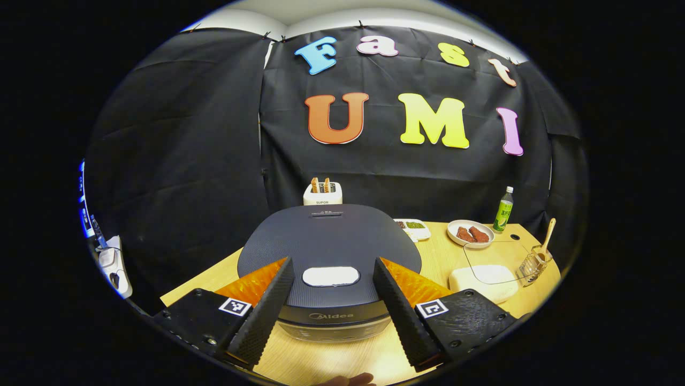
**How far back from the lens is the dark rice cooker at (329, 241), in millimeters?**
roughly 184 mm

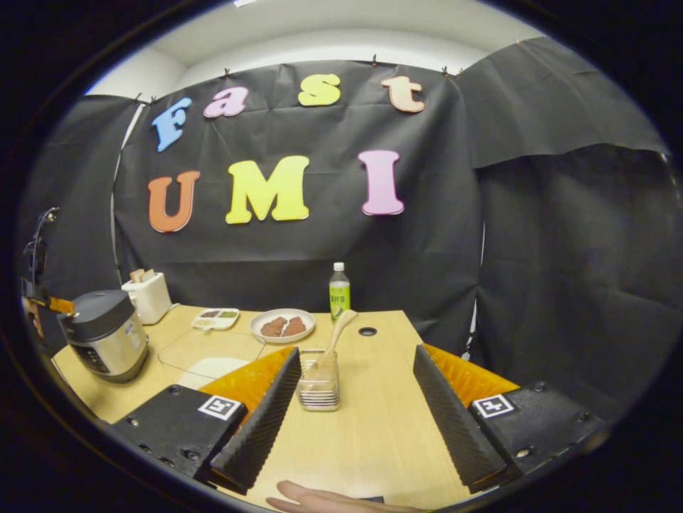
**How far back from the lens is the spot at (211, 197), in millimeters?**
roughly 845 mm

